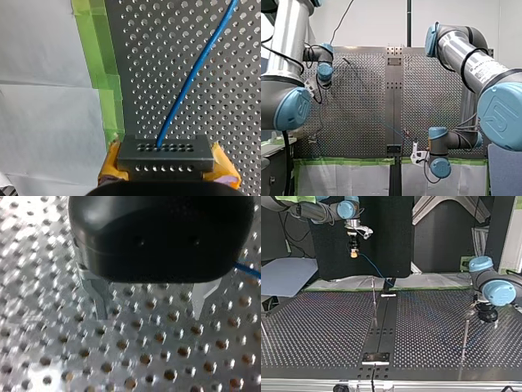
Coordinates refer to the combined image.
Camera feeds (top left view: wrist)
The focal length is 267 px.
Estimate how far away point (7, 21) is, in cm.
43.0
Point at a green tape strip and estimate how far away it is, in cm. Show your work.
Position in the image: (100, 67)
Opposite edges: (89, 73), (116, 67)
Size in the image = sqrt((116 - 89)**2 + (73 - 67)**2) = 28 px
Physical size ~ 4.7 cm
Distance = focal length * physical size / size in the image = 267 * 4.7 / 28 = 44.8 cm
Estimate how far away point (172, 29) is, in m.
0.39
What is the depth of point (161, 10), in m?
0.38
